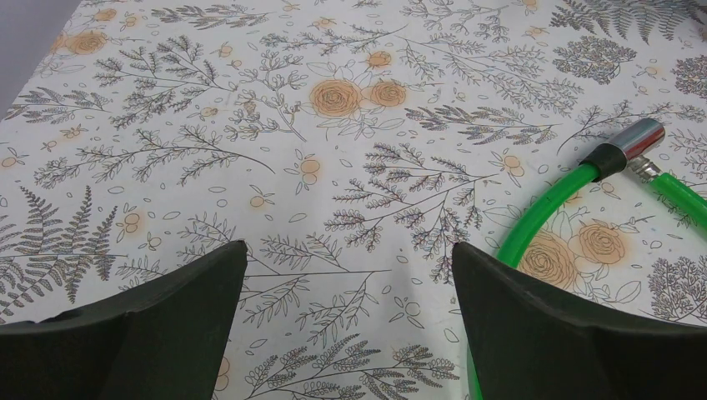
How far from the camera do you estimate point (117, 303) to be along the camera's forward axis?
0.276 ft

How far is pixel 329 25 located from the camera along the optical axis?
0.32 m

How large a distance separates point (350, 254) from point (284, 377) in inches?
2.93

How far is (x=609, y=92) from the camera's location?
0.918 ft

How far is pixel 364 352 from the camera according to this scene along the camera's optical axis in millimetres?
187

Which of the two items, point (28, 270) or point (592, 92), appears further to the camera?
point (592, 92)

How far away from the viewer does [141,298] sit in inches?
3.41

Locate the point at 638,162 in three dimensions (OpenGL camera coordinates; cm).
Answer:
(18.5, 2.7, -23.1)

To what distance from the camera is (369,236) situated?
21.9 cm

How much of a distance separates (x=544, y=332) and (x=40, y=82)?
37.5 cm

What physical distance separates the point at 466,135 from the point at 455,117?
0.02 meters

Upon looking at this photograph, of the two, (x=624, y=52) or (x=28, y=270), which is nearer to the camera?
(x=28, y=270)

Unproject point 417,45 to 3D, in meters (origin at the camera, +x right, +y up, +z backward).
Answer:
(0.053, 0.135, -0.304)

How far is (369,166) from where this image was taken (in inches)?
9.60

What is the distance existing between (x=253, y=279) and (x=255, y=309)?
17mm

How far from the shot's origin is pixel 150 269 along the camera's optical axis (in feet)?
0.68

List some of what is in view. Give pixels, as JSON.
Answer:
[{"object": "green cable", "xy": [543, 220]}]

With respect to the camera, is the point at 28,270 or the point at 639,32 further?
the point at 639,32
